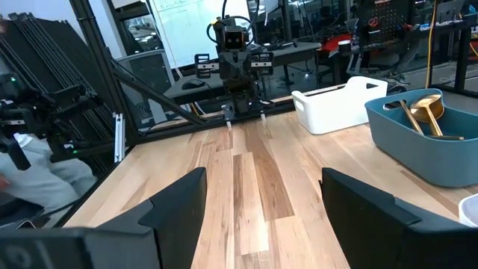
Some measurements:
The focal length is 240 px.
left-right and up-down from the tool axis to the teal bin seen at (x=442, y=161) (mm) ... right by 238 and down by 81
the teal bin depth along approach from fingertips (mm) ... 174
